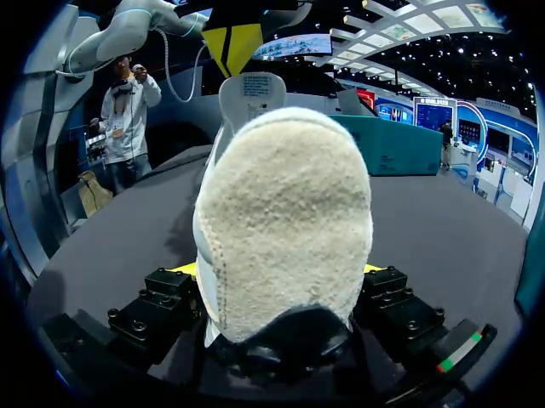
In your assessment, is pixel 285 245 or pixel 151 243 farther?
pixel 151 243

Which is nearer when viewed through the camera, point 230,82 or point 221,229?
point 221,229

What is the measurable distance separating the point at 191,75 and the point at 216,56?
2.88 m

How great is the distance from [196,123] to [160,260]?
8.424ft

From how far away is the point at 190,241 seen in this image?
18.2 cm

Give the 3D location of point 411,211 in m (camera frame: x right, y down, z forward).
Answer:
(0.217, 0.025, 0.230)

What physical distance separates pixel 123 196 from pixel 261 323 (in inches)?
16.33

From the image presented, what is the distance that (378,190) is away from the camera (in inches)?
12.09

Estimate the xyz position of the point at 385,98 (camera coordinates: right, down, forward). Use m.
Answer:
(3.161, -2.851, 3.984)

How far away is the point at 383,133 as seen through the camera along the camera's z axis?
343mm

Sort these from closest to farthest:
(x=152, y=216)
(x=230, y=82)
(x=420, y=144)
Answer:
(x=230, y=82), (x=152, y=216), (x=420, y=144)

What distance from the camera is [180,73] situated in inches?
78.75

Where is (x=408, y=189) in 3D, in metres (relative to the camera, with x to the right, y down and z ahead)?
(0.278, -0.013, 0.308)

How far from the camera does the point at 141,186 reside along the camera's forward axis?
0.35 metres

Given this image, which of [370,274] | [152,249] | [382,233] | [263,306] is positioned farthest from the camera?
[382,233]

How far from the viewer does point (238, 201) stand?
0.05m

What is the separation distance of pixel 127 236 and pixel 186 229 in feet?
0.31

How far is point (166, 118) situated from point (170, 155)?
0.59m

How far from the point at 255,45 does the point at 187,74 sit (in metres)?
2.92

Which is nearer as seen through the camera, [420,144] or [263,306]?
[263,306]

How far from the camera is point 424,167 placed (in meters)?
0.39

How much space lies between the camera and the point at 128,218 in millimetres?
219

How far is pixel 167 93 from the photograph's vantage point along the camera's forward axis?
2045 millimetres
